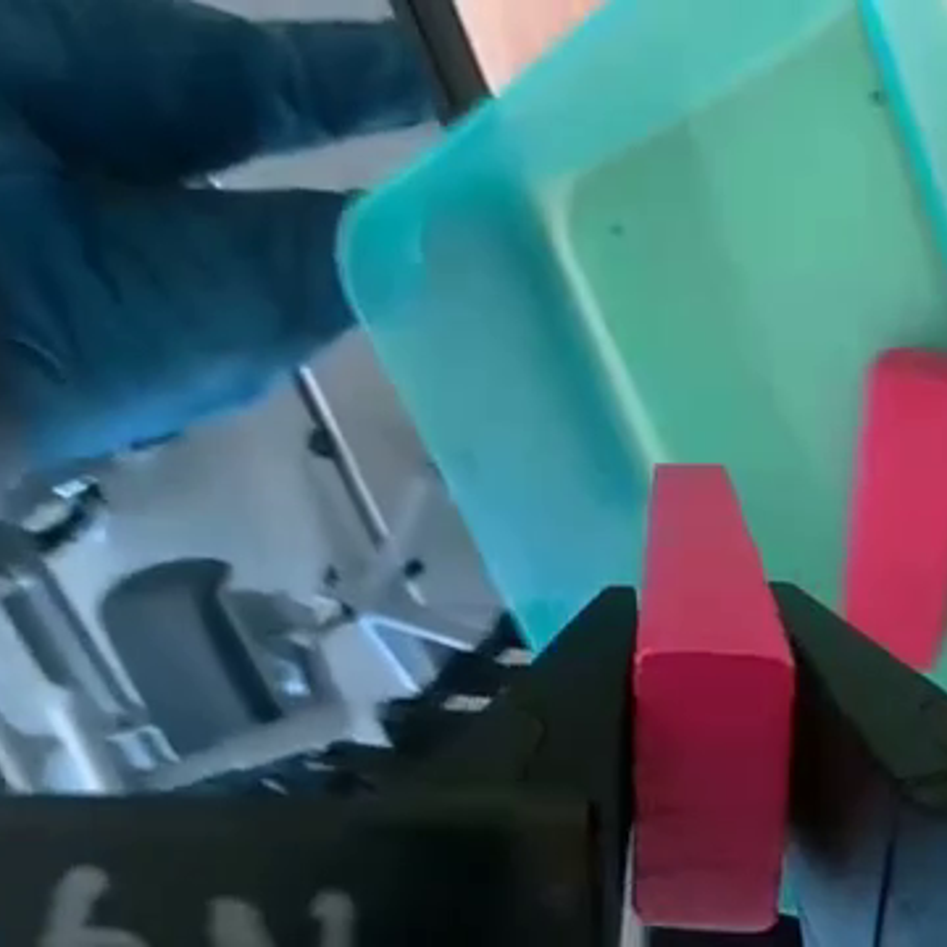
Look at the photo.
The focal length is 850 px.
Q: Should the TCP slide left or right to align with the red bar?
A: Right.
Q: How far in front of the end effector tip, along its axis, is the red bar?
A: 8.1 cm.
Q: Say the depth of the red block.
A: 7.5 cm.
